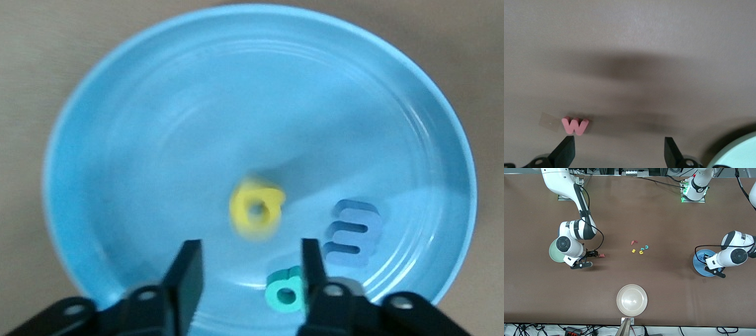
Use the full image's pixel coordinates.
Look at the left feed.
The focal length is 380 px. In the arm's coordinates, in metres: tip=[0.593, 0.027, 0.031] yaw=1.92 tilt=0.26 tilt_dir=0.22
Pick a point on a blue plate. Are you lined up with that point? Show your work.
Blue plate: at (154, 131)
Going straight down, the gripper lands at: (257, 217)
Error right in the image ≈ -0.047 m
Error up in the image ≈ 0.047 m
Image right, in the arm's axes = (cos(yaw), sin(yaw)) = (cos(1.92), sin(1.92)) = (-0.342, 0.940)
Image up, in the arm's axes = (-sin(yaw), cos(yaw)) = (-0.940, -0.342)
Move = error right × image right + error up × image up = -0.047 × (-0.342, 0.940) + 0.047 × (-0.940, -0.342) = (-0.028, -0.060) m
Target = tip + move = (0.593, 0.027) + (-0.028, -0.060) = (0.565, -0.033) m
Length of the move = √((-0.028)² + (-0.060)²) = 0.066 m
Lined up (within 0.02 m)? 0.066 ≥ 0.02, so no
